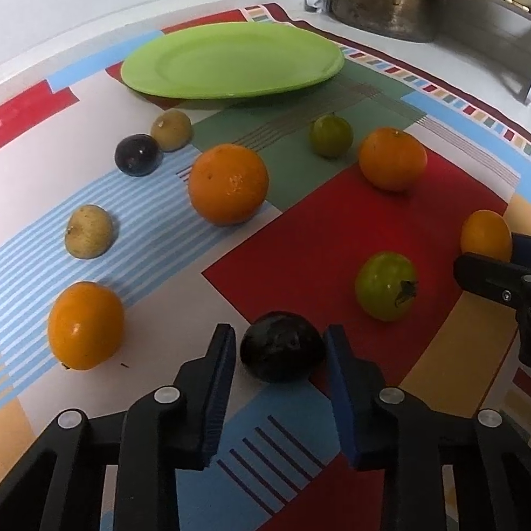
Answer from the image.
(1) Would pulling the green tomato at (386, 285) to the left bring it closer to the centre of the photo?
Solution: yes
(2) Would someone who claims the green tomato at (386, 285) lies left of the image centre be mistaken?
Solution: yes
